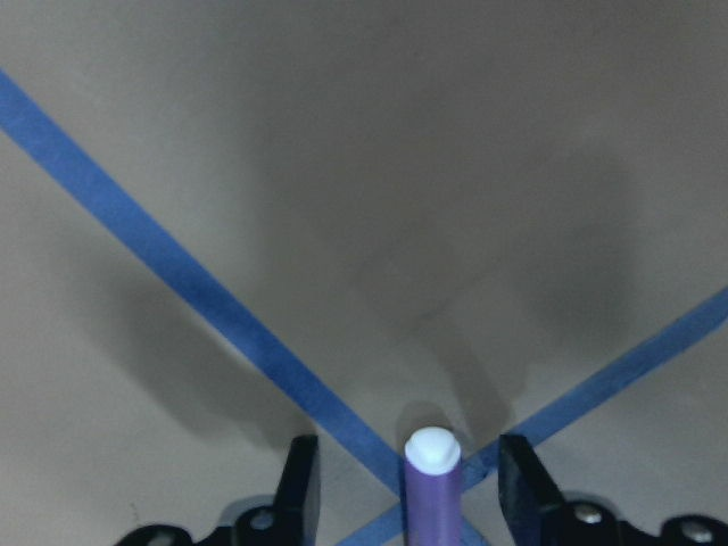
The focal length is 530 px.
The pen at (432, 488) is how far from the camera?
=> approximately 5.5 inches
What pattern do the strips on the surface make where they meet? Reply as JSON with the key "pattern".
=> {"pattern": "a cross or X"}
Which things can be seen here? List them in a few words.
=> Blue strips, purple white-tipped stick, black gripper fingers, grey surface
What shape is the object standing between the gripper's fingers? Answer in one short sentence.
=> It is a slim cylinder with a rounded end.
What depth would a depth sensor at the camera report for the spot at (99, 81)?
=> approximately 4.4 inches
